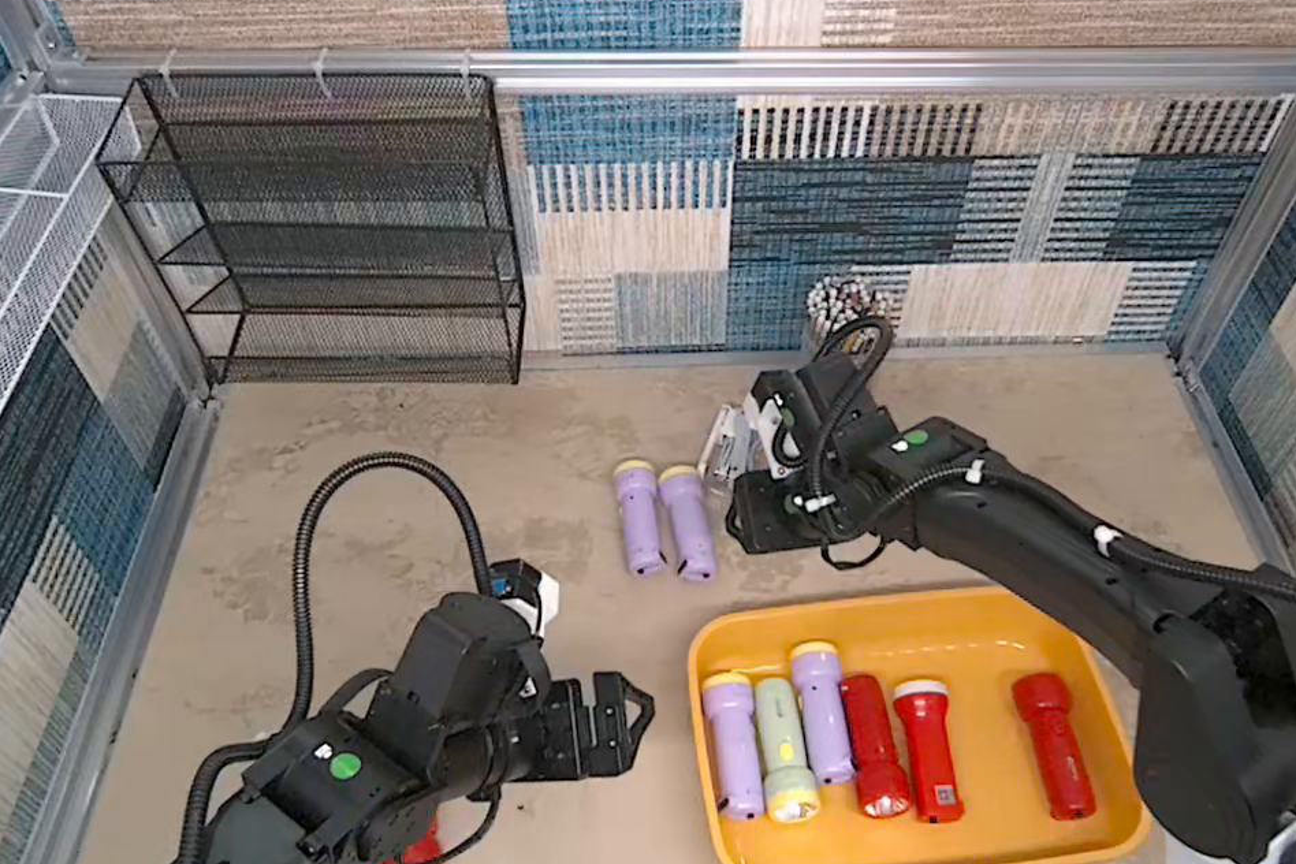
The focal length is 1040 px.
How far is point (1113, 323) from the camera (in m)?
1.234
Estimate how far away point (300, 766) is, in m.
0.540
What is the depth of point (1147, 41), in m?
0.967
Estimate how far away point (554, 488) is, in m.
1.113
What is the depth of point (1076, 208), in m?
1.116
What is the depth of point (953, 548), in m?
0.646
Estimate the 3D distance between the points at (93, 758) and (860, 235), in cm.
93.9
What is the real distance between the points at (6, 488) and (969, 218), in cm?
98.0
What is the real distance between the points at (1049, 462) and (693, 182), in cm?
48.8
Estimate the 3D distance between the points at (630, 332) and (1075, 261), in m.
0.514
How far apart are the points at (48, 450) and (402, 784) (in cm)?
63.5
